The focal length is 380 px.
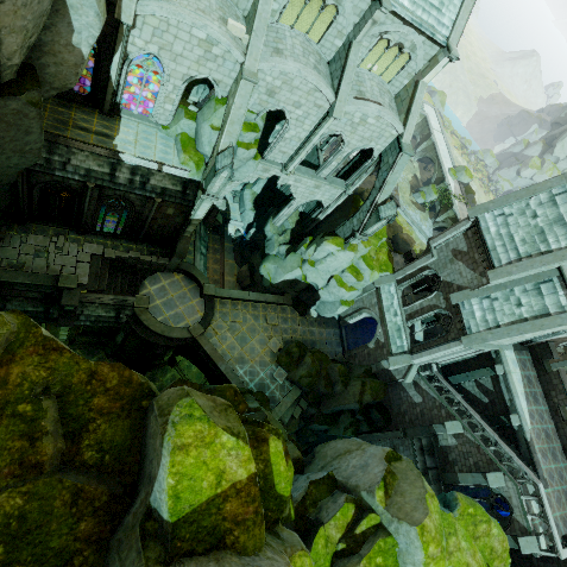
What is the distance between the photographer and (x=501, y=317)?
78.0 feet

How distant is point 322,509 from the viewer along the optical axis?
51.4 ft

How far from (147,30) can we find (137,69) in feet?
59.7

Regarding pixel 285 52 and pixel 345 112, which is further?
pixel 345 112

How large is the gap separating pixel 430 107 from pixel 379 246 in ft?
156

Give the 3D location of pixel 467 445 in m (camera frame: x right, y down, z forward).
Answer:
(12.41, 10.77, 24.99)

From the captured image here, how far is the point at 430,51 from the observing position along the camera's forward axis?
23294mm

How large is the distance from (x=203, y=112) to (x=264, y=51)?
4.88 metres

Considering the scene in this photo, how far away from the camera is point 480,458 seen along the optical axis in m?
24.1

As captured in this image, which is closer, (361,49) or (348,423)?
(361,49)

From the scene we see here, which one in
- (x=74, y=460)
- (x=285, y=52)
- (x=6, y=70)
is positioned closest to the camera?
(x=74, y=460)

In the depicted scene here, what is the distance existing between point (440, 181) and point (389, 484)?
178 ft

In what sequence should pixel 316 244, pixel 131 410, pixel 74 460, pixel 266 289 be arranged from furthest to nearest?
pixel 266 289
pixel 316 244
pixel 131 410
pixel 74 460

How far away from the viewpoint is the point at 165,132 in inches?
931

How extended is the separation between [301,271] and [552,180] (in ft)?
62.3

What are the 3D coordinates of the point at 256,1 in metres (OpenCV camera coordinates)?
(-1.40, -15.02, 19.74)

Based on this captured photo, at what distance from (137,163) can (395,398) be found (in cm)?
2561

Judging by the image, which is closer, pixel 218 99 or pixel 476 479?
pixel 218 99

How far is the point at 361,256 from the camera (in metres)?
30.3

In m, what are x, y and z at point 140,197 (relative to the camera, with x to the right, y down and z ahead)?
(-8.61, -5.31, 23.94)

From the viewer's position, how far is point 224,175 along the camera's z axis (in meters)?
21.3

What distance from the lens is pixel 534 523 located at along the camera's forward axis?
21055 millimetres

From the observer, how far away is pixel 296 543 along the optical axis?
10475 mm
